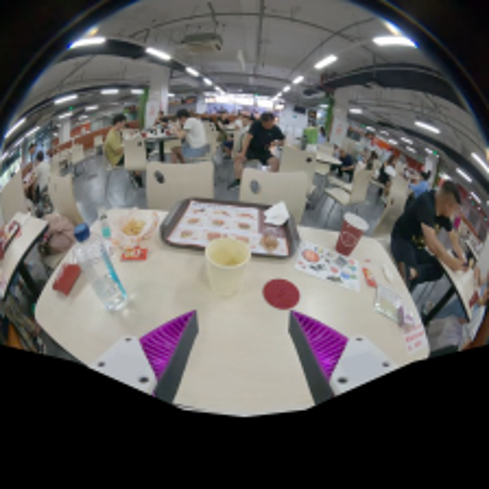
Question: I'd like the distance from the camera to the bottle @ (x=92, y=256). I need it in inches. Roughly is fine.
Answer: 9 inches

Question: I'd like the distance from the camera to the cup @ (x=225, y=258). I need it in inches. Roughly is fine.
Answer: 17 inches

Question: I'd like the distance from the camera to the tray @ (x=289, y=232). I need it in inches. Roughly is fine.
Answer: 24 inches

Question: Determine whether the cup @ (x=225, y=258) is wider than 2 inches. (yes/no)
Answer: Yes

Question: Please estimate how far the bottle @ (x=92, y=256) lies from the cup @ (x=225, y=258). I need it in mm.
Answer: 286 millimetres

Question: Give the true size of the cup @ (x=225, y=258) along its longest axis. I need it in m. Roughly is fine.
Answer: 0.12 metres

